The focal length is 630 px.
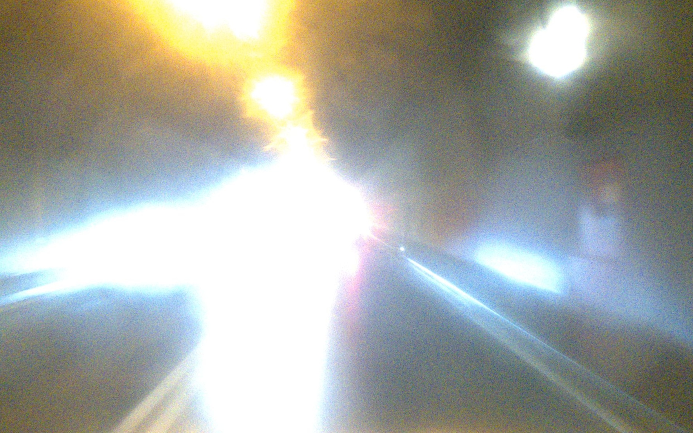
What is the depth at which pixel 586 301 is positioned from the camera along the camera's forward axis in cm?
953

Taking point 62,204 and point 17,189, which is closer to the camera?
point 17,189

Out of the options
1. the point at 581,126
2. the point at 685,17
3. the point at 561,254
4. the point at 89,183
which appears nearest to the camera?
the point at 685,17

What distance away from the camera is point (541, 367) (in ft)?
21.8

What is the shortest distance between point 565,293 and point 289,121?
1686 cm

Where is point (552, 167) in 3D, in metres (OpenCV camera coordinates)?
(3.61, -0.82, 11.07)

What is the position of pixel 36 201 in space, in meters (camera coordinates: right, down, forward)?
(-6.82, -0.32, 13.93)

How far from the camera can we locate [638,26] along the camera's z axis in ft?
24.9

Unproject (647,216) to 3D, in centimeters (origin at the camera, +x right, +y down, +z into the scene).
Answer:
(370, 0, 776)

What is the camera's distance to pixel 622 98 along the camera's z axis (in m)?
8.52

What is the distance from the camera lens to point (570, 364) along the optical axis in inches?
251

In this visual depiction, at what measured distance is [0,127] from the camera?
12195mm

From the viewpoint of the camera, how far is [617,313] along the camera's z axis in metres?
8.14

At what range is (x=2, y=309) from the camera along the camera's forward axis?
374 inches

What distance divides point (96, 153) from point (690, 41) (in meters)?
14.7

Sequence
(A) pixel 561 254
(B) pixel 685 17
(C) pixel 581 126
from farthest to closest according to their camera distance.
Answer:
(A) pixel 561 254, (C) pixel 581 126, (B) pixel 685 17

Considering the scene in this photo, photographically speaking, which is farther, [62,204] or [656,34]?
[62,204]

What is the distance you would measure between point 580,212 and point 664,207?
2.47m

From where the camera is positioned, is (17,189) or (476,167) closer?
(17,189)

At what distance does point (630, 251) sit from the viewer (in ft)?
27.5

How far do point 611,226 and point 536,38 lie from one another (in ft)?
9.25

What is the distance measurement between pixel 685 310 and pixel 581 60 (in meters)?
3.99

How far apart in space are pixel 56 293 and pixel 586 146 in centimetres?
923
